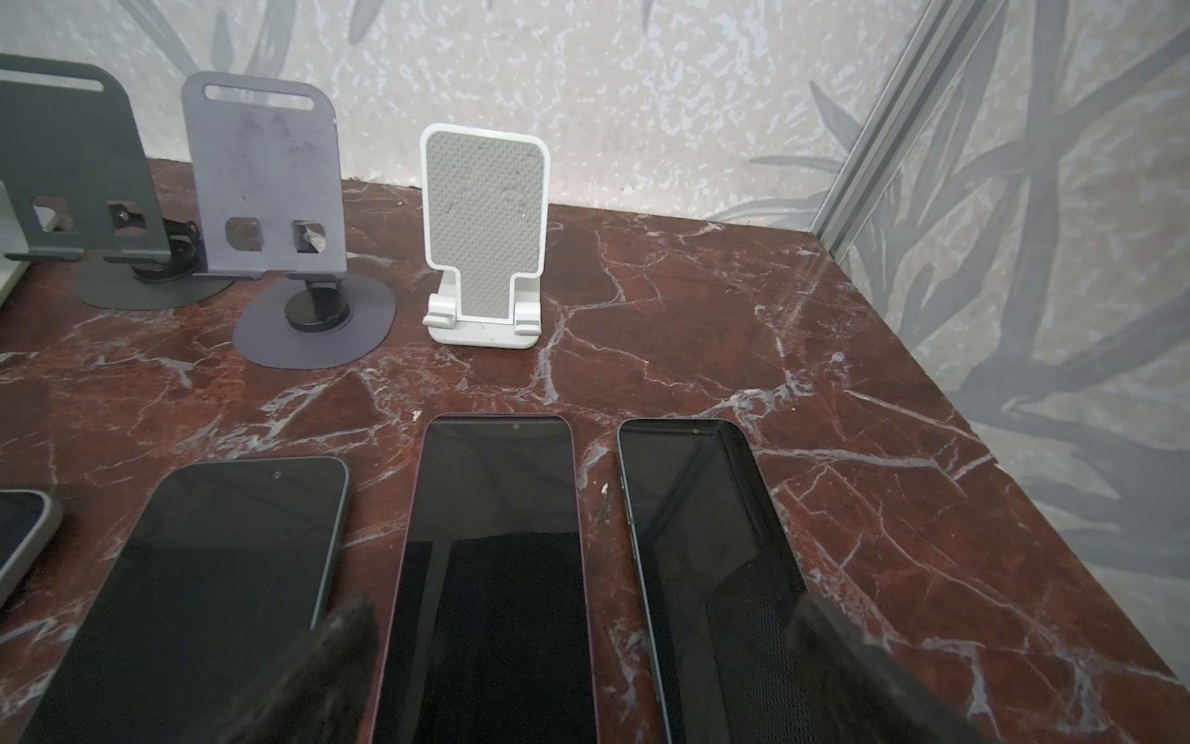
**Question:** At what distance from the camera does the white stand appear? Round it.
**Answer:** About 9 inches from the camera.

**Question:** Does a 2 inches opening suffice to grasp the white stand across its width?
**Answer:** nope

